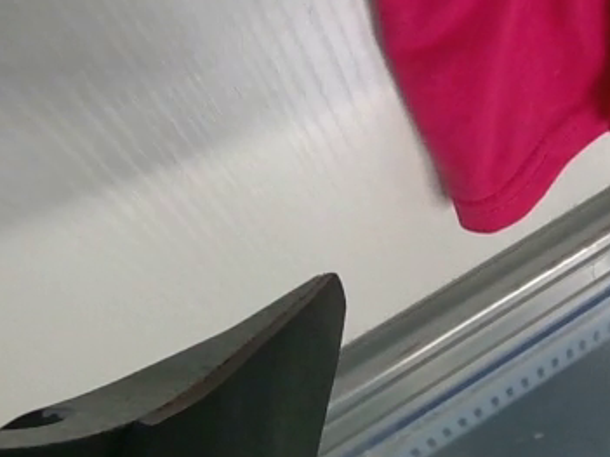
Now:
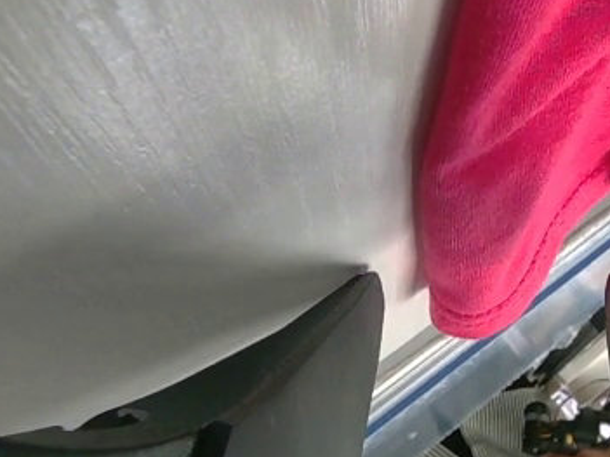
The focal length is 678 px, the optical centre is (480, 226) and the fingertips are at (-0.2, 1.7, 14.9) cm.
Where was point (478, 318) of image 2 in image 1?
[479, 206]
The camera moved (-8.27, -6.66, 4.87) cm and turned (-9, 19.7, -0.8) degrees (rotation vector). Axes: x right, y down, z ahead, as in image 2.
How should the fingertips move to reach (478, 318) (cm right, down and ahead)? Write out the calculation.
In image 1: (479, 206)
Lens distortion: small
Without the rotation = (479, 206) rotated by (9, -19.7, 0.8) degrees = (234, 90)
Disparity in x = 234 - 478 = -244 px
Pixels from centre = 234 - 480 = -246 px
Depth = (focal length * move right - pixels from centre * move ahead) / disparity = (678 * (-8.27) - (-246) * 4.87) / (-244) = (-5607.06 - (-1198.02)) / (-244) = -4409.04 / (-244) = 18.1 cm
Right of the camera = (x - centre x) * depth / focal length = (478 - 480) * 18.1 / 678 = -0.1 cm
Down from the camera = (y - centre y) * depth / focal length = (318 - 226) * 18.1 / 678 = 2.5 cm
Offset = (right, down, depth) - fingertips = (-0.1, 2.5, 18.1) - (-0.2, 1.7, 14.9) = (0.1, 0.8, 3.2) cm
Between the fingers? no
